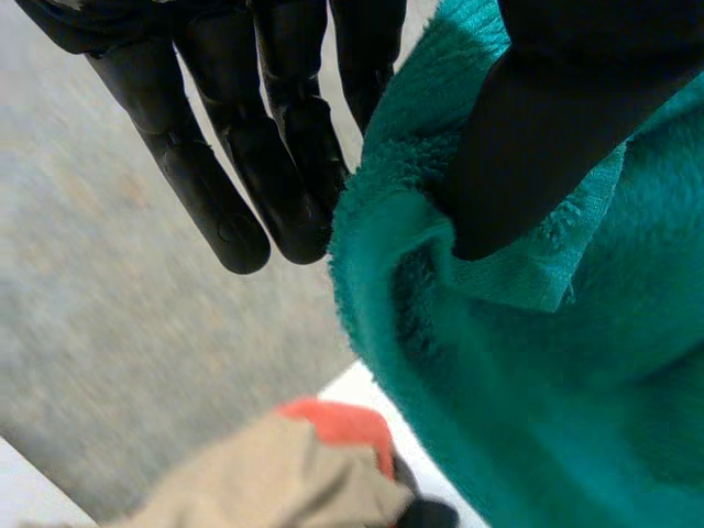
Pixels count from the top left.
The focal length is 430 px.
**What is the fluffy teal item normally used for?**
It is normally used for drying or wiping things.

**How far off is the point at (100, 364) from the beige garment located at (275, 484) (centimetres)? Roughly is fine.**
39 cm

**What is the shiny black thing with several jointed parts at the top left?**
It is a robotic hand.

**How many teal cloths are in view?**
Just one.

